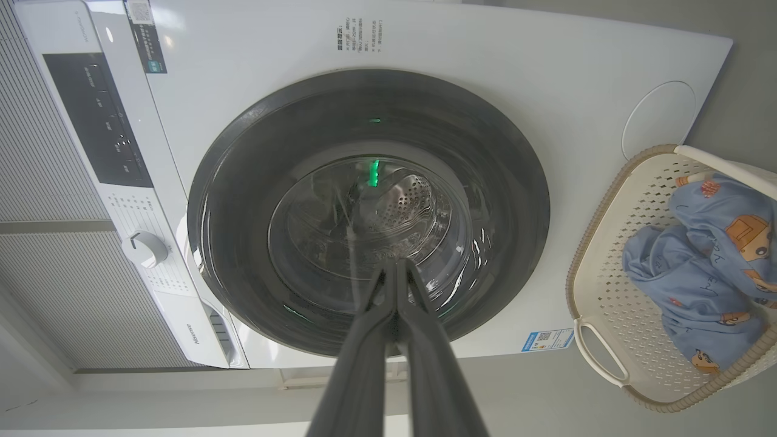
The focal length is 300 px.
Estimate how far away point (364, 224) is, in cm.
47.4
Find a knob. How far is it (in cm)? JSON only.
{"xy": [144, 248], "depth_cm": 40.3}
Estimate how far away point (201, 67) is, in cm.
30.9
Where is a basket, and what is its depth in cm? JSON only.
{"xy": [612, 255], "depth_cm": 46.2}
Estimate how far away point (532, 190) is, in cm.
36.8
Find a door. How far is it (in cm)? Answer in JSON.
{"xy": [243, 182], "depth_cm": 33.6}
